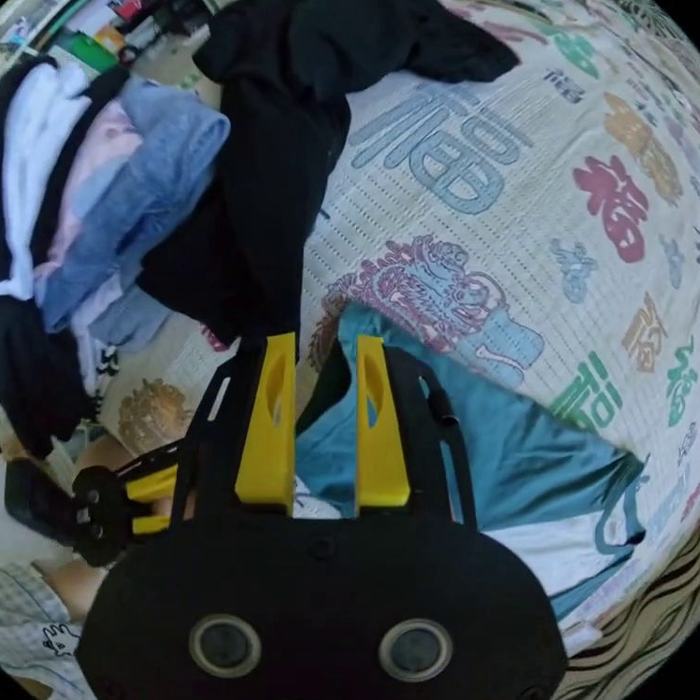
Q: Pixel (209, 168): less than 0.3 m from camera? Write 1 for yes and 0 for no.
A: 1
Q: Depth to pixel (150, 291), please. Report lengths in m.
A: 0.186 m
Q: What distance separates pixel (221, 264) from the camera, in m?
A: 0.186 m
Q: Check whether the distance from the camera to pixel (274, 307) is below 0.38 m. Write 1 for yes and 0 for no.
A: 1
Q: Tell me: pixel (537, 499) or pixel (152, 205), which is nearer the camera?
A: pixel (152, 205)
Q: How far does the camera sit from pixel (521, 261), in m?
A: 0.199 m
